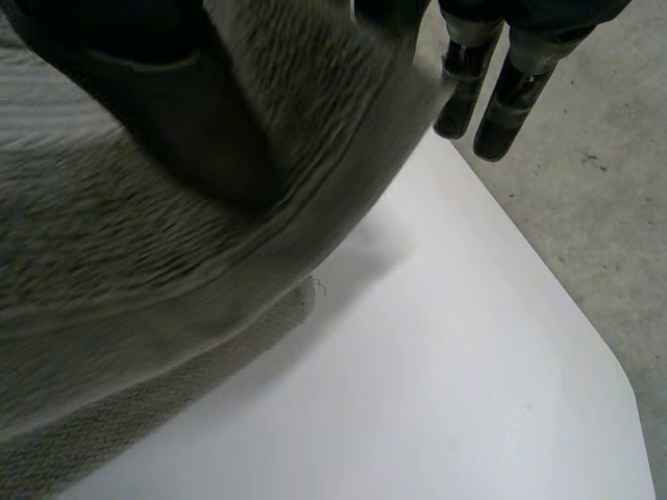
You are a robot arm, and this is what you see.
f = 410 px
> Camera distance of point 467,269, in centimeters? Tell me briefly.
The camera sees point 467,269 at a depth of 33.4 cm.
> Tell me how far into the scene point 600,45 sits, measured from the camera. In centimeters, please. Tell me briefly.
In this image, the depth of point 600,45 is roughly 41.8 cm.
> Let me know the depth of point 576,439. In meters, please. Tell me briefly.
Measured from the camera, point 576,439 is 0.298 m away.
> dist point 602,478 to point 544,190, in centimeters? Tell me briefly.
The straight-line distance between point 602,478 and point 544,190 is 30.5 cm.
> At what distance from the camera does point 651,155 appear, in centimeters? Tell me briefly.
From where the picture was taken, point 651,155 is about 42.1 cm away.
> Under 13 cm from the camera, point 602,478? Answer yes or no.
no
